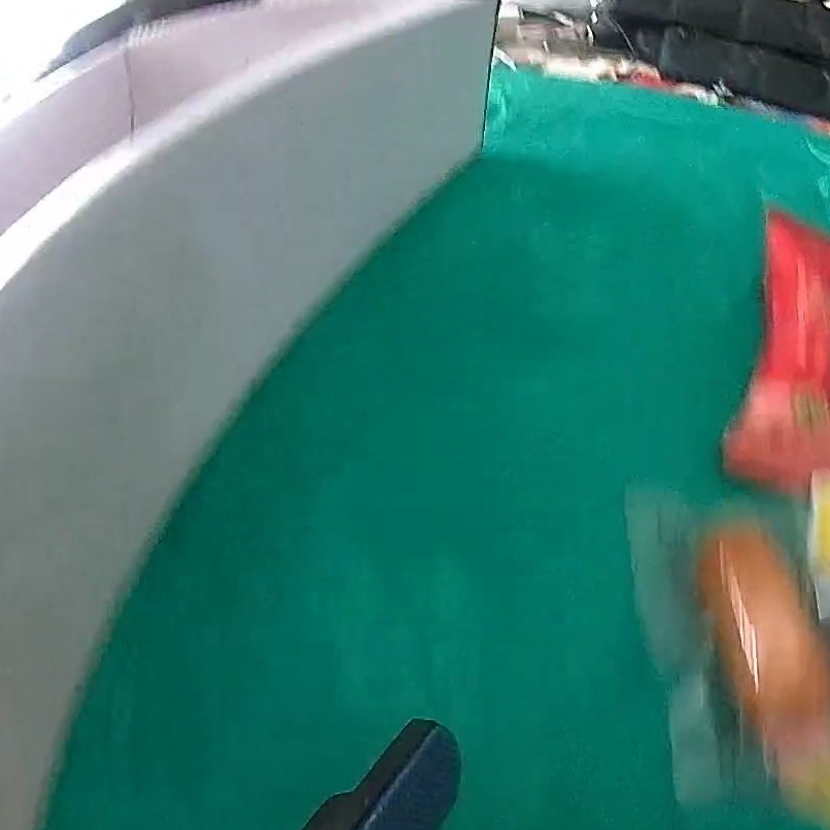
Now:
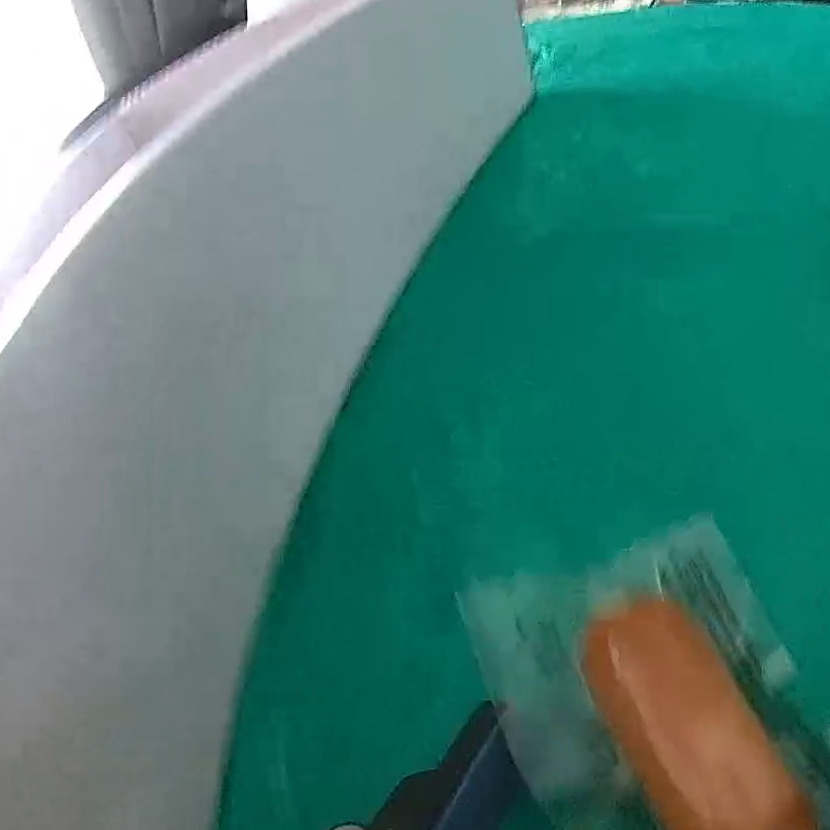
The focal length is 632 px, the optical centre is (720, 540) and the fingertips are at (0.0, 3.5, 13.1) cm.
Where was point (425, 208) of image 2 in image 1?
[352, 245]
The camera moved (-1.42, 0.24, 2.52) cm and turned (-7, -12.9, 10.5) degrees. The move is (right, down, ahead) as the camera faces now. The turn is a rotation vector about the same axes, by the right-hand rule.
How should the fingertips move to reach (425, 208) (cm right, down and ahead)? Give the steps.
Match in image 1: (352, 245)
Lens distortion: too large to triangulate
Estimated depth ~ 18.5 cm
Right of the camera ~ -10.5 cm
Down from the camera ~ -11.9 cm
From the fingertips = (right, down, depth) - fingertips = (-10.5, -11.9, 18.5) - (0.0, 3.5, 13.1) = (-10.5, -15.4, 5.4) cm
Between the fingers? no
